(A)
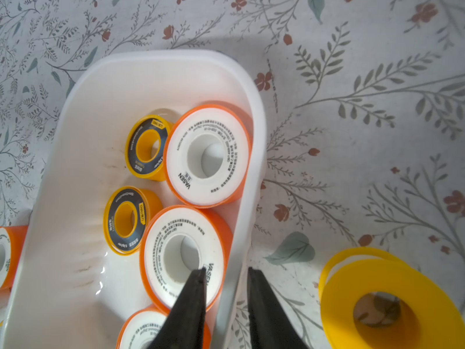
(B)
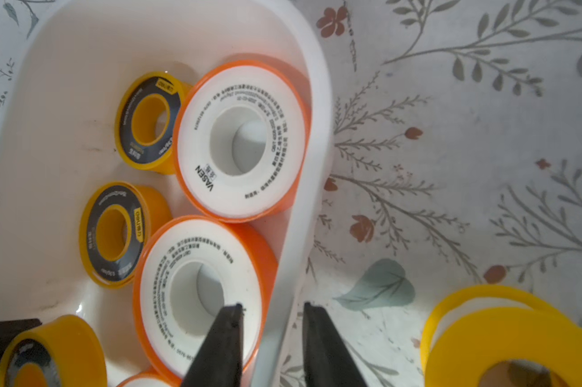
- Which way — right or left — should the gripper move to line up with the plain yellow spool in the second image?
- Left
